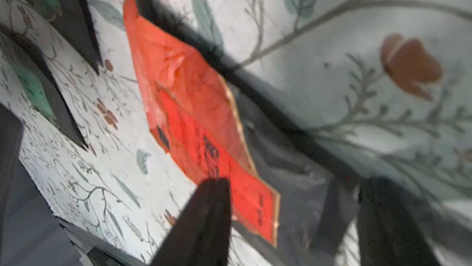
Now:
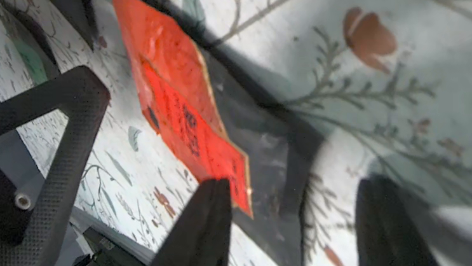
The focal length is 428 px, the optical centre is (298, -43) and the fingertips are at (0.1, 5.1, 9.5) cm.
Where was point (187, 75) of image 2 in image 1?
[213, 109]
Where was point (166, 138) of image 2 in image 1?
[177, 159]
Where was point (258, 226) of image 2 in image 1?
[281, 255]
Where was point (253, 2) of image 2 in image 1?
[277, 27]
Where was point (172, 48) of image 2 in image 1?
[195, 79]
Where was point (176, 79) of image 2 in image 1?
[199, 111]
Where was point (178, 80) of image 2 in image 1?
[201, 112]
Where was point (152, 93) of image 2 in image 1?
[165, 117]
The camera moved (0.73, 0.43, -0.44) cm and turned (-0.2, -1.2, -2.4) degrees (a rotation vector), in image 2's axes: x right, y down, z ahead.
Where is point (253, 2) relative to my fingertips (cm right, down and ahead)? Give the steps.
Same point in image 1: (277, 27)
Lens distortion: small
Without the rotation = (277, 27) rotated by (0.2, 1.2, 2.4) degrees = (283, 25)
Shift in x = 283 - 253 = 30 px
Pixels from centre = 283 - 298 = -15 px
Depth = (focal length * move right - pixels from centre * move ahead) / shift = (428 * 0.73 - (-15) * (-0.44)) / 30 = (312.44 - 6.6) / 30 = 305.84 / 30 = 10.2 cm
Right of the camera = (x - centre x) * depth / focal length = (253 - 298) * 10.2 / 428 = -1.1 cm
Down from the camera = (y - centre y) * depth / focal length = (2 - (-43)) * 10.2 / 428 = 1.1 cm
From the fingertips = (right, down, depth) - fingertips = (-1.1, 1.1, 10.2) - (0.1, 5.1, 9.5) = (-1.2, -4.0, 0.7) cm
Would closing now pinch that exact spot? no
